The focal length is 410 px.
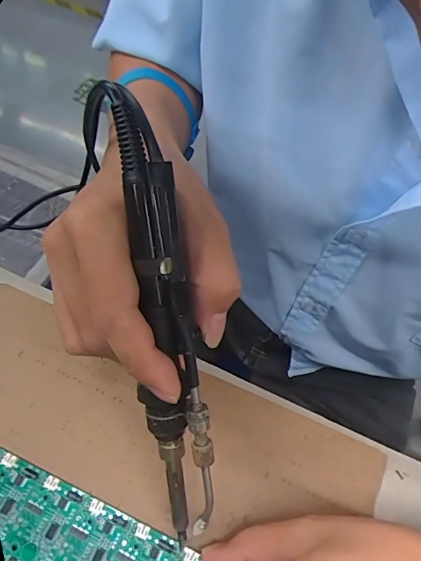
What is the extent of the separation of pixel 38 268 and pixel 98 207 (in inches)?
29.37

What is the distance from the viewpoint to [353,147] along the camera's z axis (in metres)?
0.252

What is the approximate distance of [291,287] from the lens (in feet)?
1.207

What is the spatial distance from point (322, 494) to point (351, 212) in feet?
0.605

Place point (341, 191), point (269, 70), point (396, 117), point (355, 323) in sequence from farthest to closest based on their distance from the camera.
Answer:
point (355, 323) → point (341, 191) → point (269, 70) → point (396, 117)

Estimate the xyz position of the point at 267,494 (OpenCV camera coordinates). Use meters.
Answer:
(0.033, 0.124, 0.235)

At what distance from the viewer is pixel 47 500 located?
0.220m

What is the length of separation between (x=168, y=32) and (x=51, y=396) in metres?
0.262

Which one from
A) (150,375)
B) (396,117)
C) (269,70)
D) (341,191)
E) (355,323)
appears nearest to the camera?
(150,375)

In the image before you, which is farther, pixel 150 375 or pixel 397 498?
pixel 397 498

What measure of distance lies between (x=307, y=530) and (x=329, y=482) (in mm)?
65

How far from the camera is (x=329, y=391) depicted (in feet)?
1.502

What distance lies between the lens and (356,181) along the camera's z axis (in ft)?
0.884

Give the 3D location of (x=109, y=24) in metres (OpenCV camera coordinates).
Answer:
(-0.081, -0.204, 0.323)

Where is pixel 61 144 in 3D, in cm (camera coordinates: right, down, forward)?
(-82.8, -75.5, 224.7)

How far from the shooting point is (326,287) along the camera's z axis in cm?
35.0

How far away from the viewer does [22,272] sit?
84.1cm

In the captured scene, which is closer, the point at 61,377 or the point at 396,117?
the point at 396,117

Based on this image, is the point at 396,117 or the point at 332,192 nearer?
the point at 396,117

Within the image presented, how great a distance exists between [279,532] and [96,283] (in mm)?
143

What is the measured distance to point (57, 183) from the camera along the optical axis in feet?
3.167

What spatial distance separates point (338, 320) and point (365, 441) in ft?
0.424

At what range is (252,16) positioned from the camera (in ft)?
0.803
